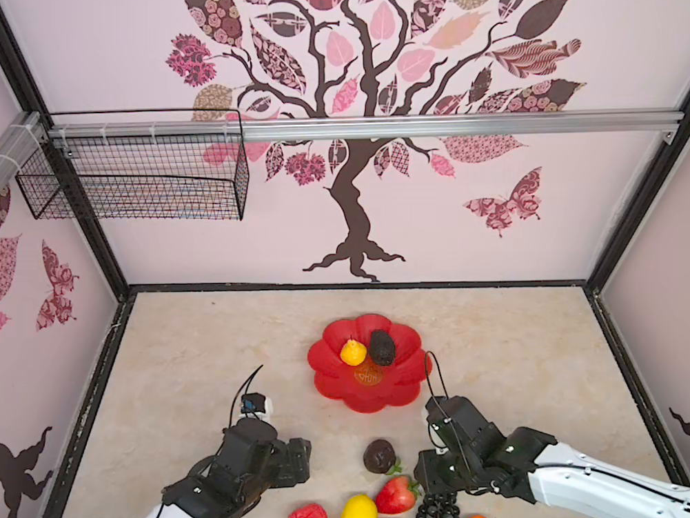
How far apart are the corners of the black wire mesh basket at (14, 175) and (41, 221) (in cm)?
8.2
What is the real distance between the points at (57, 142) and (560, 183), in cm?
101.8
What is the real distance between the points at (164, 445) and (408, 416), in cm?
48.1
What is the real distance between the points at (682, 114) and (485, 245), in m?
0.44
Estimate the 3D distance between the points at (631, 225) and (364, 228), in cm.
59.3
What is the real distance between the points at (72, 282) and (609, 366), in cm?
117.5
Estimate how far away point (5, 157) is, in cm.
80.3
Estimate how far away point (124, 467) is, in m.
0.94
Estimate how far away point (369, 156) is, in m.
1.03
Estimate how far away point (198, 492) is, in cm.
61.3
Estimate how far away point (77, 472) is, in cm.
93.5
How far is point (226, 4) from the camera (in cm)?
80.5
